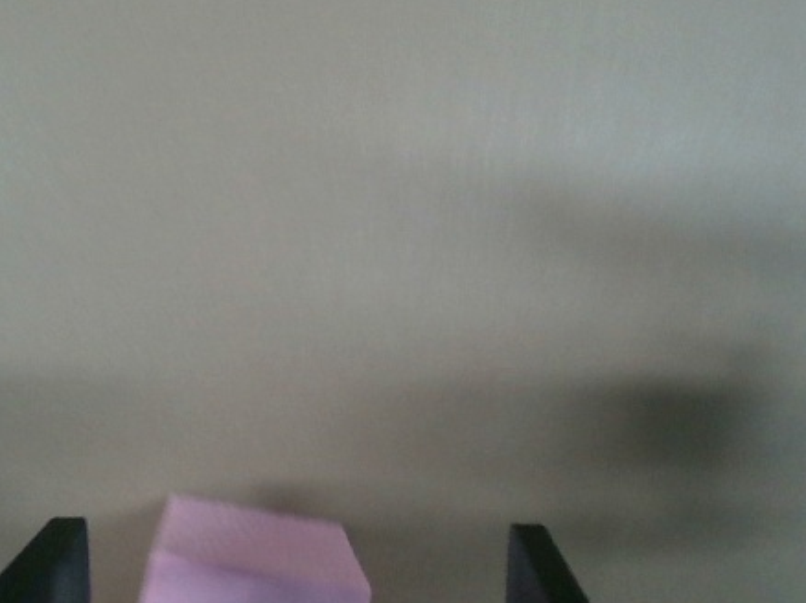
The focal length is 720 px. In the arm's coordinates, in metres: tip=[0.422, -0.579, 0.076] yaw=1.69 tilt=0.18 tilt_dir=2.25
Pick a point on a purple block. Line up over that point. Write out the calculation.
Purple block: at (254, 602)
Spot straight below the gripper: (277, 469)
Offset right in the picture ≈ -0.010 m
Offset up in the picture ≈ -0.022 m
Picture right, in the arm's axes = (cos(yaw), sin(yaw)) = (cos(1.69), sin(1.69)) = (-0.119, 0.993)
Picture up, in the arm's axes = (-sin(yaw), cos(yaw)) = (-0.993, -0.119)
Move = offset right * picture right + offset up * picture up = -0.010 * (-0.119, 0.993) + (-0.022) * (-0.993, -0.119) = (0.023, -0.007) m
Goal = tip + move = (0.422, -0.579) + (0.023, -0.007) = (0.445, -0.586) m
Distance to move = sqrt(0.023^2 + (-0.007)^2) = 0.024 m
Lined up to begin with (within 0.02 m)? 0.024 >= 0.02, so no
